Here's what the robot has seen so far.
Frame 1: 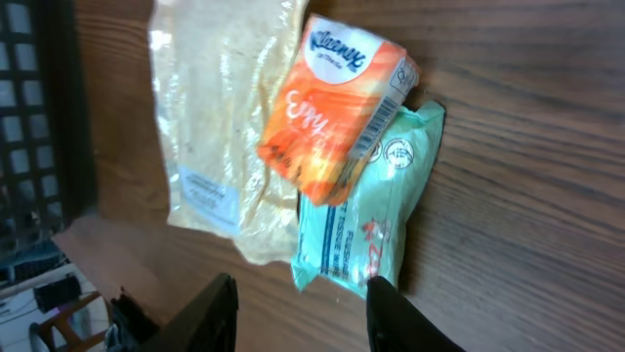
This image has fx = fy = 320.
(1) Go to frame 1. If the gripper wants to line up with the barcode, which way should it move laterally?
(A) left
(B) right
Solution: (B) right
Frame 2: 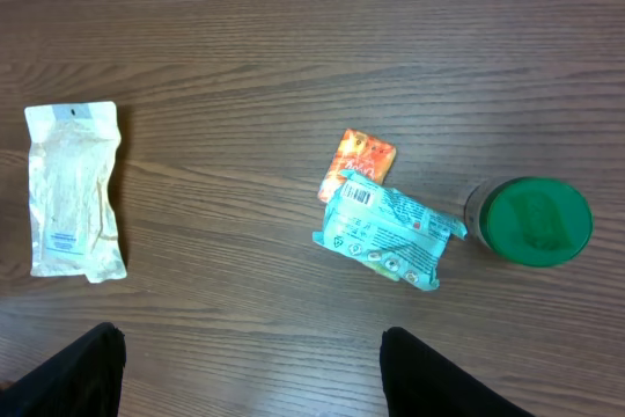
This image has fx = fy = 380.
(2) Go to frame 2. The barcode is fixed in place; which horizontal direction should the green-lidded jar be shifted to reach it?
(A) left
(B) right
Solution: (A) left
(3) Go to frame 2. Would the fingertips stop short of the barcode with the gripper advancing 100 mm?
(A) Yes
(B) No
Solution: (A) Yes
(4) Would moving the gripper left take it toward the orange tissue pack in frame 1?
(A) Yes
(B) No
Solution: (B) No
